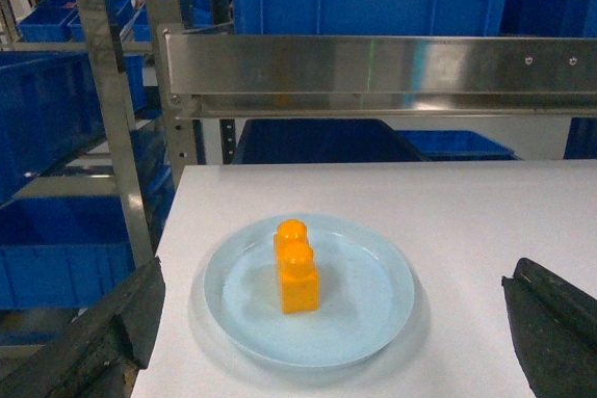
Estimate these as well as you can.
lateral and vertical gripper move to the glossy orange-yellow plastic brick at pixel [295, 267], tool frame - Left 0.8 cm; down 15.5 cm.
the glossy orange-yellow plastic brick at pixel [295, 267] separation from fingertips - 23.6 cm.
